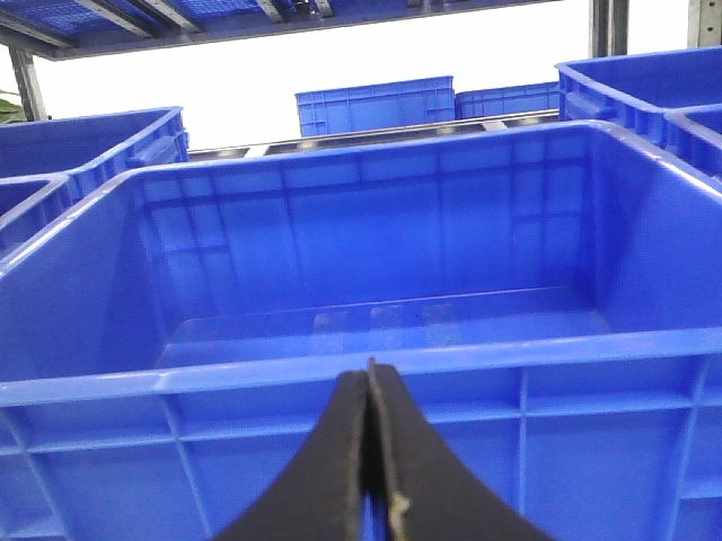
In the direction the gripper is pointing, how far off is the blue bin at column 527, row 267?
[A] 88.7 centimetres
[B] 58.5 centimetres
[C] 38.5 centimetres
C
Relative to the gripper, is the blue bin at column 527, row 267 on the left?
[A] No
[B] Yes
A
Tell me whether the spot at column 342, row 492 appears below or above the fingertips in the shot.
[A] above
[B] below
B
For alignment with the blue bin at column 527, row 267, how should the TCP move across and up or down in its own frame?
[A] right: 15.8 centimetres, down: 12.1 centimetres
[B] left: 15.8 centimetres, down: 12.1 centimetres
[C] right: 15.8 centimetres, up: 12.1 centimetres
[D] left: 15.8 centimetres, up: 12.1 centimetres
A
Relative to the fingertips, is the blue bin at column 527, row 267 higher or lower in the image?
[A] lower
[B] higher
B
